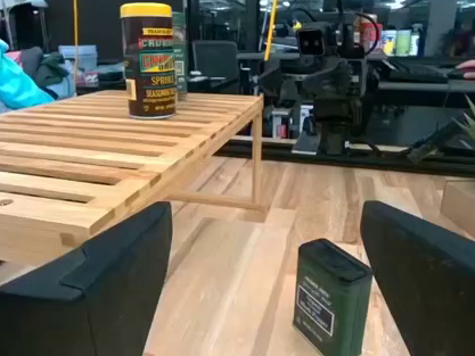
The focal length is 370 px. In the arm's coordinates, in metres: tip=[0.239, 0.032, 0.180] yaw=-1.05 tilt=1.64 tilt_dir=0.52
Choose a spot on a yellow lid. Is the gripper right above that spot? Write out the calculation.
Yellow lid: at (131, 9)
Going straight down, the gripper lands at: (260, 314)
Offset right in the picture: about -0.103 m
Offset up in the picture: about 0.259 m
Picture right, in the arm's axes = (cos(yaw), sin(yaw)) = (cos(-1.05), sin(-1.05)) = (0.498, -0.867)
Picture up, in the arm's axes = (-sin(yaw), cos(yaw)) = (0.867, 0.498)
Move = offset right * picture right + offset up * picture up = -0.103 * (0.498, -0.867) + 0.259 * (0.867, 0.498) = (0.173, 0.218) m
New position = tip + move = (0.239, 0.032) + (0.173, 0.218) = (0.412, 0.250) m
Length of the move = sqrt(0.173^2 + 0.218^2) = 0.278 m
Lined up (within 0.02 m)? 0.278 >= 0.02, so no
